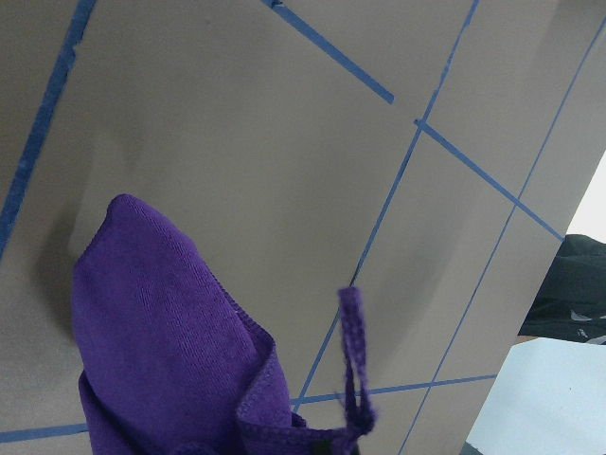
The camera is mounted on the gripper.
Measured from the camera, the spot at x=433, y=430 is one hundred one centimetres away.
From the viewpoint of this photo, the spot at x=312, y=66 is forty-two centimetres away.
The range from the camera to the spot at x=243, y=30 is thirty-six centimetres.
